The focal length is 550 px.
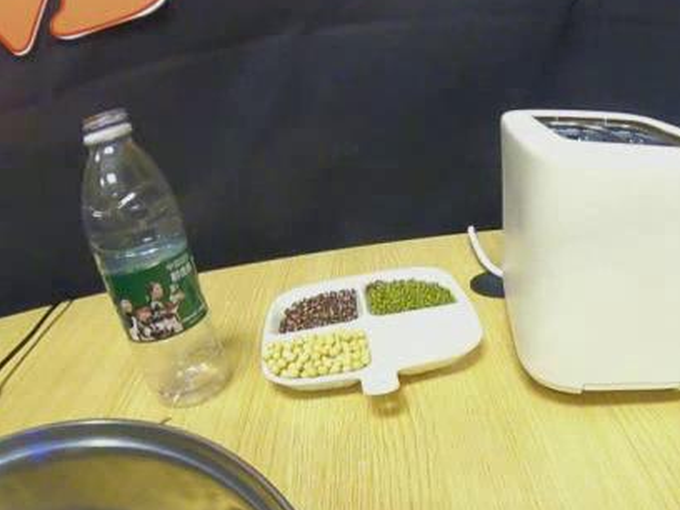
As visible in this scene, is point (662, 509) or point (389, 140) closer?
point (662, 509)

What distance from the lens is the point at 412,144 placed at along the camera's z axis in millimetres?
622

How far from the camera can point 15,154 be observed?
59.7 cm

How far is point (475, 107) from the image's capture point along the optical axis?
0.60 meters

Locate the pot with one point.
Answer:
[67,469]

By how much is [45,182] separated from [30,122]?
0.312 ft

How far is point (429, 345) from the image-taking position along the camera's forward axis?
34.1 centimetres

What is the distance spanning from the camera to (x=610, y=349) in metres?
0.26

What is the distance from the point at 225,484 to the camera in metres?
0.18

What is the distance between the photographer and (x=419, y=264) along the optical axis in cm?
51.9

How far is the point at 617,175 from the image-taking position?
224 millimetres

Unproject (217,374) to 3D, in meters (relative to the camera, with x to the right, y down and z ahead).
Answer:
(-0.087, 0.091, 0.360)

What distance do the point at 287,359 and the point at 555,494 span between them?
0.20 meters

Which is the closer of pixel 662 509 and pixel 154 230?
pixel 662 509

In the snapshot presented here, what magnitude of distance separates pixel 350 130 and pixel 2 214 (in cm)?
47.3

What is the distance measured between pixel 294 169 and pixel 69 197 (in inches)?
11.49

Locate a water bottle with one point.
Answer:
(145, 260)

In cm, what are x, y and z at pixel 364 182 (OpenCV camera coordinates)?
(2.7, -10.0, 63.8)

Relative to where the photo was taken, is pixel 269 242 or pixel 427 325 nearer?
pixel 427 325

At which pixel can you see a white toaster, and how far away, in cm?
(624, 252), 23.7 cm
